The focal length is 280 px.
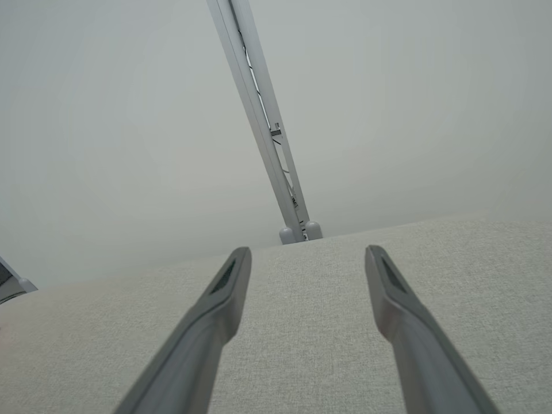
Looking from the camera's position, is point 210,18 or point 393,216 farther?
point 393,216

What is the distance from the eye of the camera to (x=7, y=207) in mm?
853

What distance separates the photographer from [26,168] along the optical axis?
0.78m

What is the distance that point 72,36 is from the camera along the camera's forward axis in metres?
0.62

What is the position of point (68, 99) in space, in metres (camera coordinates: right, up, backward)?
(-0.457, 0.237, -0.681)

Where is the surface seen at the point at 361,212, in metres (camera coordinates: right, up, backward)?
(0.215, -0.013, -0.694)

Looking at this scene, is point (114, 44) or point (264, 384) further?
point (114, 44)

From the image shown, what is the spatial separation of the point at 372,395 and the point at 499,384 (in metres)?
0.10

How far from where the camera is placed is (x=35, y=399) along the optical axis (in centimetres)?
31.0

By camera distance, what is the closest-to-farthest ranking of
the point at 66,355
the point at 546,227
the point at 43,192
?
the point at 546,227
the point at 66,355
the point at 43,192

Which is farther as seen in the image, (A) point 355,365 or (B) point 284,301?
(B) point 284,301

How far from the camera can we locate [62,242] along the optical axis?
887mm

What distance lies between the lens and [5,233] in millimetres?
904

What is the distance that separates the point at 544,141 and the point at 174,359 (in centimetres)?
76.7

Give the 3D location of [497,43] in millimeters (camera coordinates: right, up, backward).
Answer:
(399, 298, -485)

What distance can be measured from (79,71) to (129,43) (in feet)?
0.45

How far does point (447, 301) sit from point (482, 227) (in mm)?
152

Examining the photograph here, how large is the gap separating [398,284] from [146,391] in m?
0.07

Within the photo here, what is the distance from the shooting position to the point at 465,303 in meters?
0.25

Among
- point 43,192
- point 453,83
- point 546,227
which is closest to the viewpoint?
point 546,227

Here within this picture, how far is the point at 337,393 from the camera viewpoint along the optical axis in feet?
0.71

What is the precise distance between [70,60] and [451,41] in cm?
75.6

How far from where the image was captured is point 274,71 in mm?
591
